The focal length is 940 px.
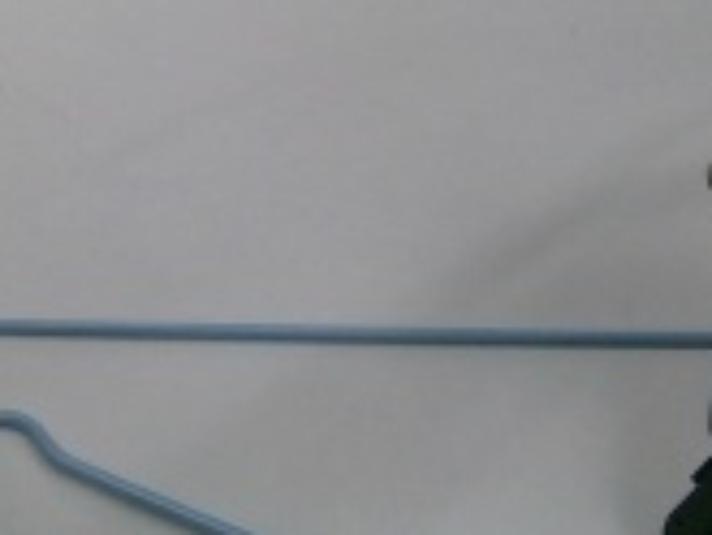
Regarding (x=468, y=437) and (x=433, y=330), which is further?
(x=433, y=330)

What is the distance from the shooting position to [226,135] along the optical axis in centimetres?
36.8

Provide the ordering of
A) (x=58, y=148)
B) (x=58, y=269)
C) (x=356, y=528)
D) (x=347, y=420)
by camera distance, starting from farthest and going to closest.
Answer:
(x=58, y=148) → (x=58, y=269) → (x=347, y=420) → (x=356, y=528)

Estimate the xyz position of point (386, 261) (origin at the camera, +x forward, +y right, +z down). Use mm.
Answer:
(333, 9, -3)

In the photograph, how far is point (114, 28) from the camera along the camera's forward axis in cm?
40.9

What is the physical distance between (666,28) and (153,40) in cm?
24.0

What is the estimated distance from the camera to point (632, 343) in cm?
32.1

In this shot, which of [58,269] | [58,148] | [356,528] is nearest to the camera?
[356,528]

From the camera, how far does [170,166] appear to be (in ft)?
1.15

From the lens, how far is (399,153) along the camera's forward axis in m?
0.37

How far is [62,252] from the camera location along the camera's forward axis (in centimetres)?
31.3

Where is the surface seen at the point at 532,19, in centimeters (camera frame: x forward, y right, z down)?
(45.3, 8.1, -11.7)

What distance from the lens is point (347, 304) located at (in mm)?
315

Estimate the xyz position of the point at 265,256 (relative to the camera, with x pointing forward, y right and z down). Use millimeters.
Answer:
(326, -32, -4)

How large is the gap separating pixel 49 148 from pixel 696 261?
24.0cm

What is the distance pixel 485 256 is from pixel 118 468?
0.15 meters

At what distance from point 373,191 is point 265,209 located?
42 millimetres

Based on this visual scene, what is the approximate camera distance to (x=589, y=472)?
0.28 meters

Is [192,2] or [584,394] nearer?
[584,394]

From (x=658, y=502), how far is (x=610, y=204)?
12.6 centimetres

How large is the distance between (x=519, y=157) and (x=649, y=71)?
95 mm

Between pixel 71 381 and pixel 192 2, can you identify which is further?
pixel 192 2

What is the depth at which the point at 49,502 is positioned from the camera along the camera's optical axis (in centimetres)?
25.0
